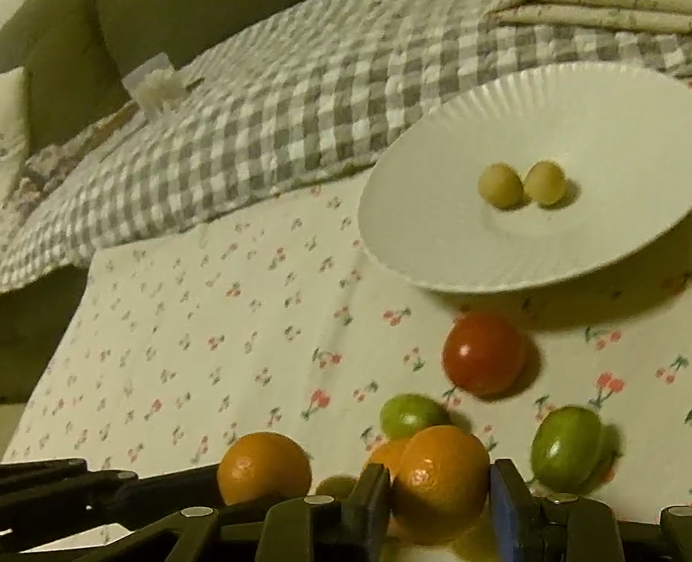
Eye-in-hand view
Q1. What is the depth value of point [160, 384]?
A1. ~397 mm

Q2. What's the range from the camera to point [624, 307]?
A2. ~240 mm

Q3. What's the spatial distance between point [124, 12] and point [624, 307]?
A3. ~1172 mm

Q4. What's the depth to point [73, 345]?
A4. ~534 mm

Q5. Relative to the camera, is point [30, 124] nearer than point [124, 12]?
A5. No

